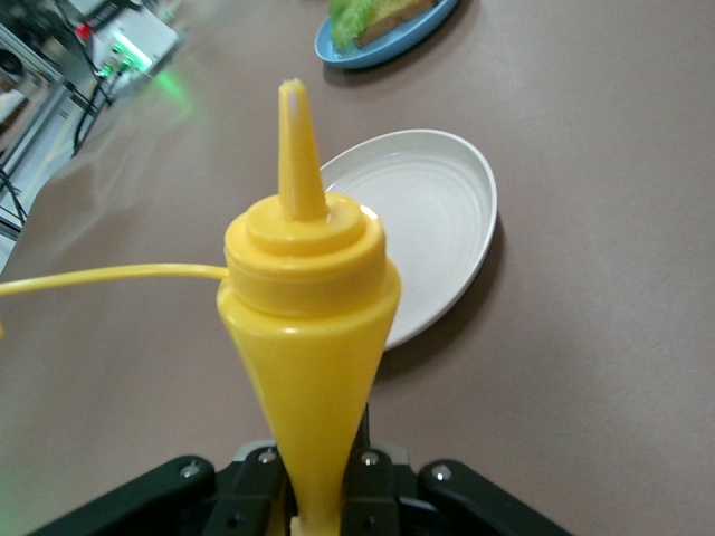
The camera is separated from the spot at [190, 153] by 24.9 in.
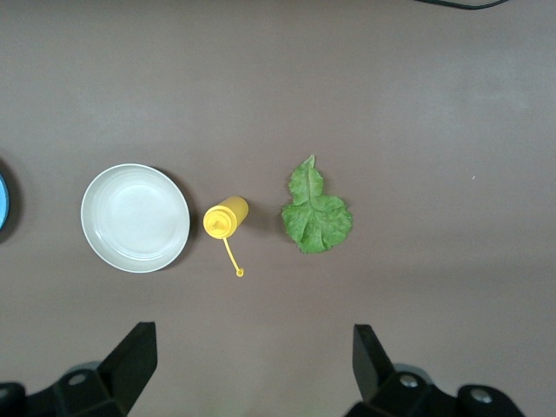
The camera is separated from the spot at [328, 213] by 23.1 in.
